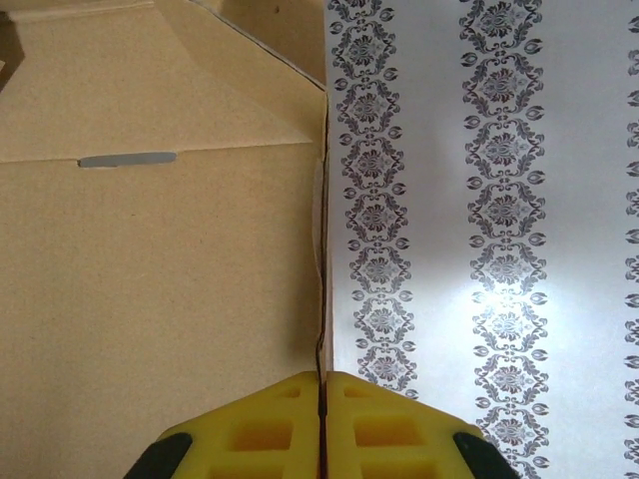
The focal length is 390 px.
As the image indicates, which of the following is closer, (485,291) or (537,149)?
(537,149)

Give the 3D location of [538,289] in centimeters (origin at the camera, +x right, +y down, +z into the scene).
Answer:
(21.7, 4.6, 38.7)

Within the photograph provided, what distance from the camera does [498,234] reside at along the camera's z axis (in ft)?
1.290

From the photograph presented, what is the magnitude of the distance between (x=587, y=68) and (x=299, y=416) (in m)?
0.409

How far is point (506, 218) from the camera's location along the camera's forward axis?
388mm

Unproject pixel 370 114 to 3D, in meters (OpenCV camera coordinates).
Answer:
(0.055, -0.139, 0.422)

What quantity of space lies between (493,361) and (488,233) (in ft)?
0.453

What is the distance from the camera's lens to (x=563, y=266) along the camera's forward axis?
37.5cm

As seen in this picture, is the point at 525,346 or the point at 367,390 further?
the point at 525,346

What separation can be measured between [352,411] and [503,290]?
1.235 ft

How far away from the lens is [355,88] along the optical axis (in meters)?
0.423

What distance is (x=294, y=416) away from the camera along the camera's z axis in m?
0.070

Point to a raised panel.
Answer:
[150,269]

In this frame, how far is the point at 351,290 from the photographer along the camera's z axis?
461mm

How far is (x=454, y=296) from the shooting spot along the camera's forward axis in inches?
16.52

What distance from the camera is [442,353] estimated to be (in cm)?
43.4

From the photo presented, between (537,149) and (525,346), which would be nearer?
(537,149)

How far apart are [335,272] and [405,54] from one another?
0.810 ft
